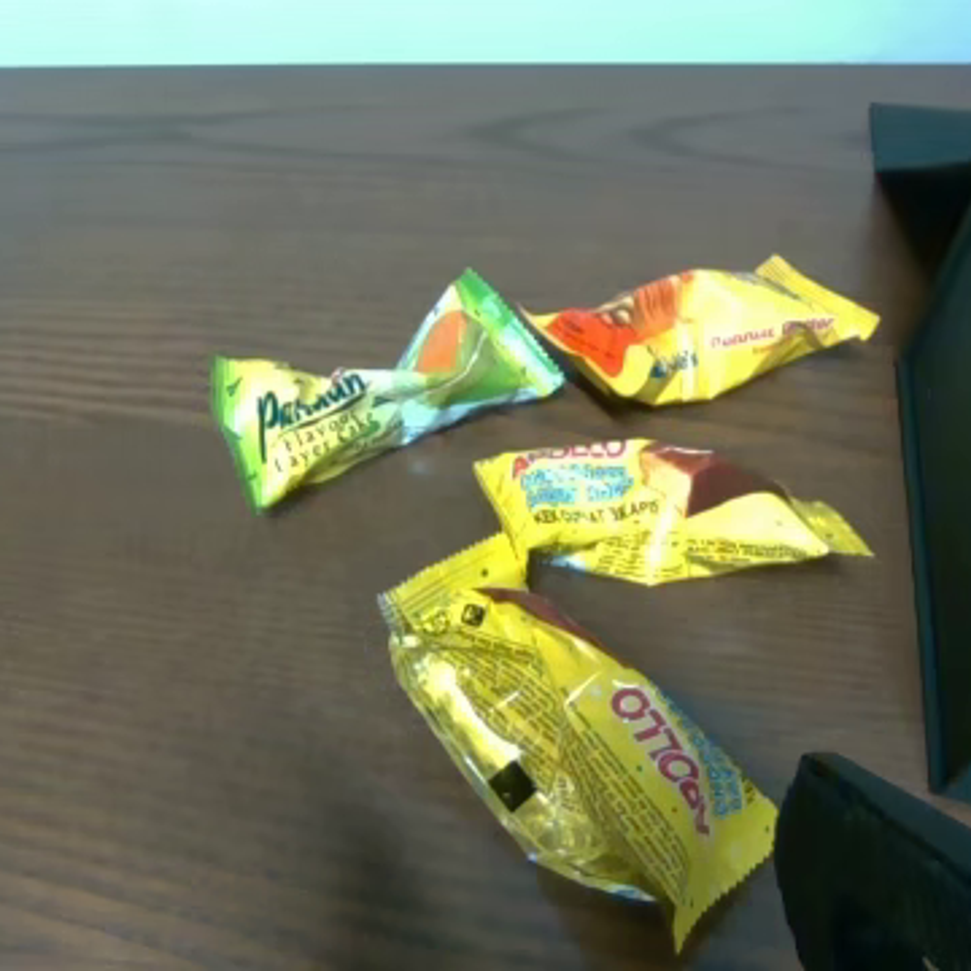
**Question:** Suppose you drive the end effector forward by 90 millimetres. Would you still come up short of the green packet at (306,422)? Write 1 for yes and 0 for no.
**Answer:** 1

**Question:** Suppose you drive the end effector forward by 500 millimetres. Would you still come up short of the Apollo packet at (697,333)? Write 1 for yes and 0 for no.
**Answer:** 0

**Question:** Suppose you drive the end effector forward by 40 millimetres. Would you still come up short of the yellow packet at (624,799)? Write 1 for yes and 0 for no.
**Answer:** 1

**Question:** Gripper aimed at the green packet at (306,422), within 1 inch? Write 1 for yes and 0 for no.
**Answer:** 0

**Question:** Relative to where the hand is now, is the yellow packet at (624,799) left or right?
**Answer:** Right for the yellow packet at (624,799).

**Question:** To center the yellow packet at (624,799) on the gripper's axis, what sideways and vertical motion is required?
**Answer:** It's 59 millimetres right and 80 millimetres down.

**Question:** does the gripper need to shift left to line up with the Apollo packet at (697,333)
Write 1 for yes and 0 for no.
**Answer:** 0

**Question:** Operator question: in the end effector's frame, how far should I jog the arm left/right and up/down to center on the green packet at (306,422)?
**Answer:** Shift 21 millimetres left and 37 millimetres down.

